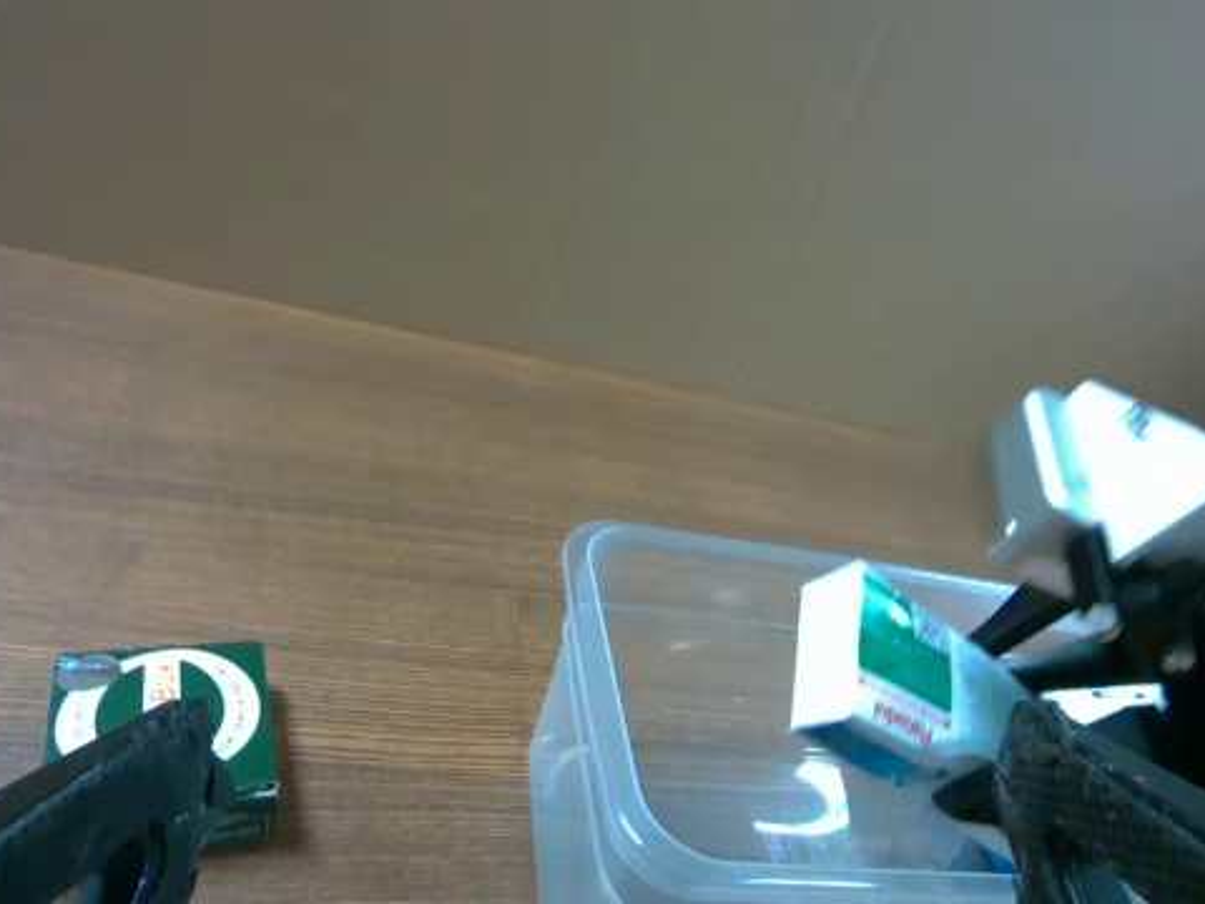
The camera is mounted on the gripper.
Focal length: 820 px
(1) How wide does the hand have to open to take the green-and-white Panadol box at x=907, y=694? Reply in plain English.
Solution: 6.2 centimeters
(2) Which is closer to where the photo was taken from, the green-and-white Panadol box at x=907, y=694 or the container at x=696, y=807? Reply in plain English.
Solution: The green-and-white Panadol box, it seems.
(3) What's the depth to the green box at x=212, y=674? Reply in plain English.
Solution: It's 26.6 centimeters away.
